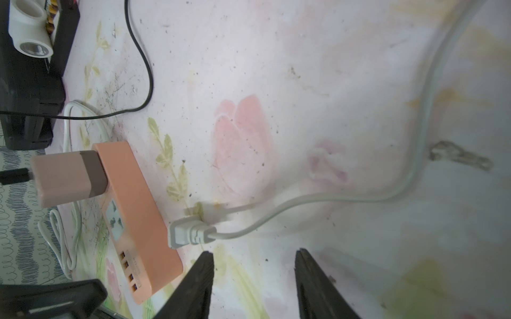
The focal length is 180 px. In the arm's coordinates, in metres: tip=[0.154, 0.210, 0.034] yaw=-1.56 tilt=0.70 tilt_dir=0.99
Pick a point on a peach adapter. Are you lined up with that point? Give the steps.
Peach adapter: pixel (73, 176)
Spot straight below the gripper: (275, 237)
Gap right in the image ≈ -0.177 m
Gap up in the image ≈ 0.025 m
Image right, in the arm's axes = (cos(yaw), sin(yaw)) = (cos(-1.56), sin(-1.56)) = (0.011, -1.000)
Image up, in the arm's axes = (-sin(yaw), cos(yaw)) = (1.000, 0.011)
Move = gap right × image right + gap up × image up = -0.177 × (0.011, -1.000) + 0.025 × (1.000, 0.011) = (0.023, 0.177) m
Target = tip + move = (0.154, 0.210) + (0.023, 0.177) = (0.177, 0.387) m
Distance to move = √(0.023² + 0.177²) = 0.178 m
Lined up (within 0.02 m)? 0.178 ≥ 0.02, so no
